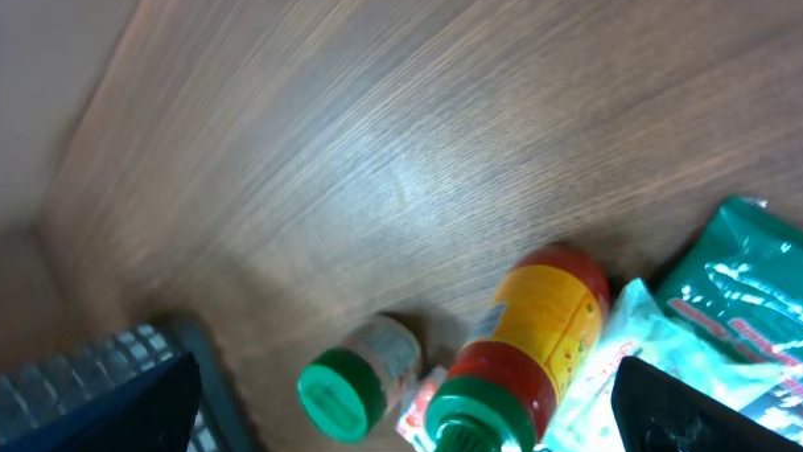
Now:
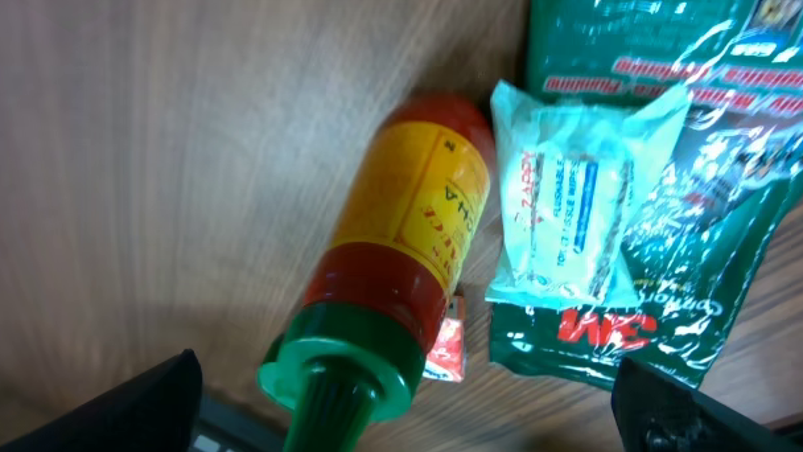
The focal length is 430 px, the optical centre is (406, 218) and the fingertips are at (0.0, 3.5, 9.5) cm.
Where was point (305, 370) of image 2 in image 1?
[453, 419]
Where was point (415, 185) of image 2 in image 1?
[564, 328]
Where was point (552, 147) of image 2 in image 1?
[652, 348]
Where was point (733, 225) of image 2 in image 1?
out of view
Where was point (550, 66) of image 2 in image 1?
[685, 293]
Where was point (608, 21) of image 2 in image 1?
[747, 292]
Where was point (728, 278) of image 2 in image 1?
out of view
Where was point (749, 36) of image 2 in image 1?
out of view
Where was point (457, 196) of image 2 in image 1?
[582, 350]
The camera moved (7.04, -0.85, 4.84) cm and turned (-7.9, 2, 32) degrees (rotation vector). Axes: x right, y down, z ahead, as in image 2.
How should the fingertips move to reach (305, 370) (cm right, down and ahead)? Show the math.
Same point in image 1: (453, 419)
Lens distortion: small
Corrected for the turn = (453, 419) rotated by (7.9, -2, -32) degrees = (515, 305)
Shift in x = 515 − 305 = 210 px
Pixels from centre = 515 − 406 = 109 px
Depth = (focal length × move right − pixels from centre × move ahead) ÷ shift = (430 × 7.04 − 109 × 4.84) ÷ 210 = (3027.2 − 527.56) ÷ 210 = 2499.64 ÷ 210 = 11.9 cm
Right of the camera = (x − centre x) × depth ÷ focal length = (305 − 406) × 11.9 ÷ 430 = -2.8 cm
Down from the camera = (y − centre y) × depth ÷ focal length = (370 − 218) × 11.9 ÷ 430 = 4.2 cm
From the fingertips = (right, down, depth) − fingertips = (-2.8, 4.2, 11.9) − (0.0, 3.5, 9.5) = (-2.8, 0.7, 2.4) cm
Between the fingers? no
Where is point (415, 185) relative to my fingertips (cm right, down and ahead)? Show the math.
Same point in image 1: (564, 328)
Lens distortion: small
Corrected for the turn = (564, 328) rotated by (7.9, -2, -32) degrees = (564, 176)
Shift in x = 564 − 415 = 149 px
Pixels from centre = 564 − 406 = 158 px
Depth = (focal length × move right − pixels from centre × move ahead) ÷ shift = (430 × 7.04 − 158 × 4.84) ÷ 149 = (3027.2 − 764.72) ÷ 149 = 2262.48 ÷ 149 = 15.2 cm
Right of the camera = (x − centre x) × depth ÷ focal length = (415 − 406) × 15.2 ÷ 430 = 0.3 cm
Down from the camera = (y − centre y) × depth ÷ focal length = (185 − 218) × 15.2 ÷ 430 = -1.2 cm
From the fingertips = (right, down, depth) − fingertips = (0.3, -1.2, 15.2) − (0.0, 3.5, 9.5) = (0.3, -4.7, 5.7) cm
Between the fingers? no
